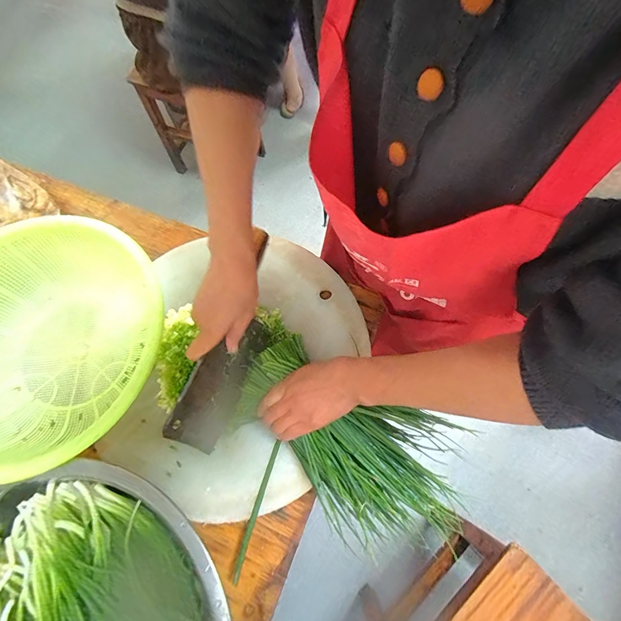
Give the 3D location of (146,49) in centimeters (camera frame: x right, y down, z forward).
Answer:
(-53.0, -84.5, 107.4)

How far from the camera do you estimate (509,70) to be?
0.144 metres

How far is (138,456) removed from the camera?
441 millimetres

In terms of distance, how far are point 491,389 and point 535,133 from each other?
7.23 inches

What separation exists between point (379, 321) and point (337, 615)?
1.034 meters

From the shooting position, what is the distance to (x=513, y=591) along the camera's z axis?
2.127 ft

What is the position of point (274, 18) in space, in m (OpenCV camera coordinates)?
(-0.030, -0.249, 0.283)

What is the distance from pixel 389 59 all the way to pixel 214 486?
18.77 inches

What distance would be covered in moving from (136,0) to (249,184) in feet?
3.518

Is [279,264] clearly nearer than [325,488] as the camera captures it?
No

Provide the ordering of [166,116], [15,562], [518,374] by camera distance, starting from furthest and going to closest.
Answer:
1. [166,116]
2. [15,562]
3. [518,374]

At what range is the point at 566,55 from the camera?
0.128 metres

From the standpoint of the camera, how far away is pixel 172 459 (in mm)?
448

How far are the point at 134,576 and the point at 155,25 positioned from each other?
1445 mm

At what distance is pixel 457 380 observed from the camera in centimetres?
28.4

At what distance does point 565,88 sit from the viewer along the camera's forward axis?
133 mm

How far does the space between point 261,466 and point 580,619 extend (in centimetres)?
69.8

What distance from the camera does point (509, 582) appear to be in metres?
0.653

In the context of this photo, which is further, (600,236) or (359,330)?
(359,330)

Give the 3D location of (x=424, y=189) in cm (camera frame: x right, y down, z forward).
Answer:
(6.8, -7.2, 20.0)

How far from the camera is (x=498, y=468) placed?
110.9 centimetres

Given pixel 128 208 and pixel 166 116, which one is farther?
pixel 166 116

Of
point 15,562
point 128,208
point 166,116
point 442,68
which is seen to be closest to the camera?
point 442,68
